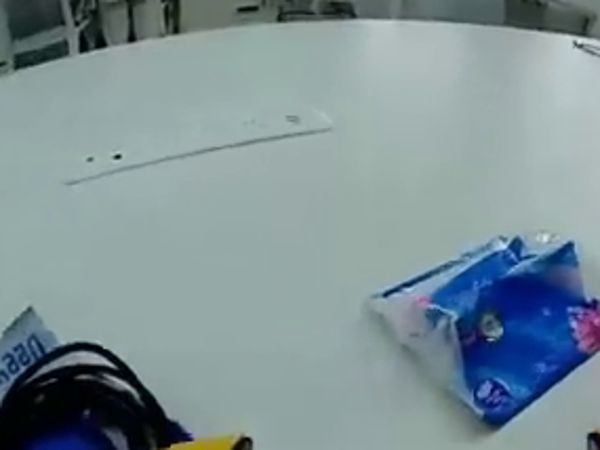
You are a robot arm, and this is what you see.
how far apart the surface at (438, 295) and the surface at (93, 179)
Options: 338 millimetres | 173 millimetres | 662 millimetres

338 millimetres

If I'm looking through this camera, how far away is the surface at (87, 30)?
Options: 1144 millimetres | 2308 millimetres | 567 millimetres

2308 millimetres

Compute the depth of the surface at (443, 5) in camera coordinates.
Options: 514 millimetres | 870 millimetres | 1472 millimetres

1472 millimetres

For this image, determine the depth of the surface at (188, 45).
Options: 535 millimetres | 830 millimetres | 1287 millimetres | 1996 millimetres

830 millimetres

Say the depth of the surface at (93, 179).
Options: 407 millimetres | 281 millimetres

407 millimetres

